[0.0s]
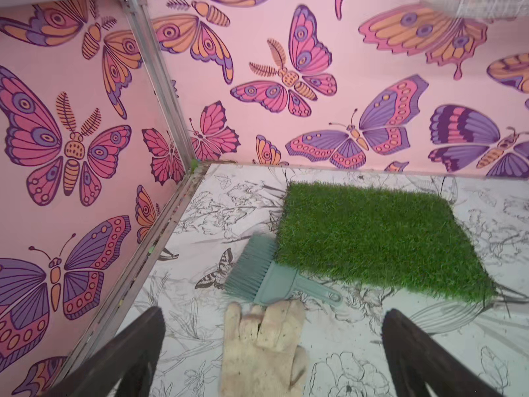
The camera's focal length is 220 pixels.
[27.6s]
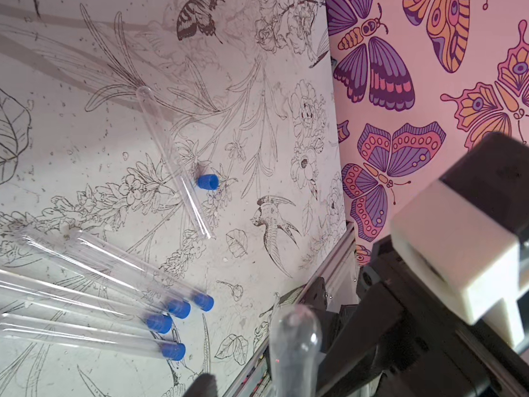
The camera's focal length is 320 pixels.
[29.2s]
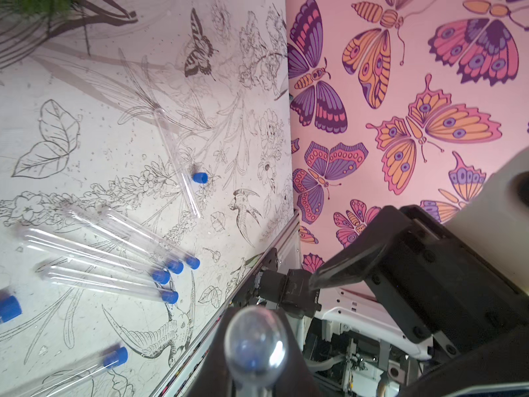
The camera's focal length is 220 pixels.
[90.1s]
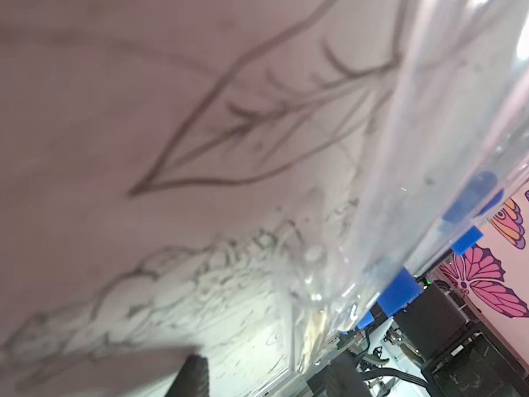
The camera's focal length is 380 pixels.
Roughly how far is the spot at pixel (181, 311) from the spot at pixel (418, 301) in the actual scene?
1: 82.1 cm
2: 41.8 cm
2
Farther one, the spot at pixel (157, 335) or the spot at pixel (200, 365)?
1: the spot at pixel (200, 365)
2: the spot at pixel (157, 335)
1
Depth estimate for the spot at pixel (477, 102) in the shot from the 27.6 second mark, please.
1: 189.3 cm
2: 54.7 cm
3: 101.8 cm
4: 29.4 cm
2
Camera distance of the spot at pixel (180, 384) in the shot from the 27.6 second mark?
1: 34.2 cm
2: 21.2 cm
1
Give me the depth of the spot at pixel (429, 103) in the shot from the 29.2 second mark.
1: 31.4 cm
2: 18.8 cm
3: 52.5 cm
3
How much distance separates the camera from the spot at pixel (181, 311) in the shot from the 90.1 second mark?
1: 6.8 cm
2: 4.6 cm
1
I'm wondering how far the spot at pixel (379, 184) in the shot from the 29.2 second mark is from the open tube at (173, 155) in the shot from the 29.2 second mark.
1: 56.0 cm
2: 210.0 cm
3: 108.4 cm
1
